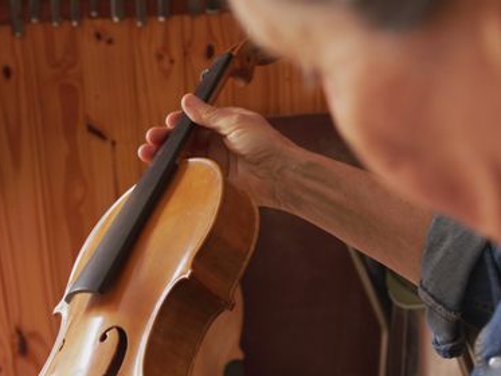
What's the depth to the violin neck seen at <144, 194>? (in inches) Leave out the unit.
41.6
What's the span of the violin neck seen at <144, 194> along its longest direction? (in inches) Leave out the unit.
9.8
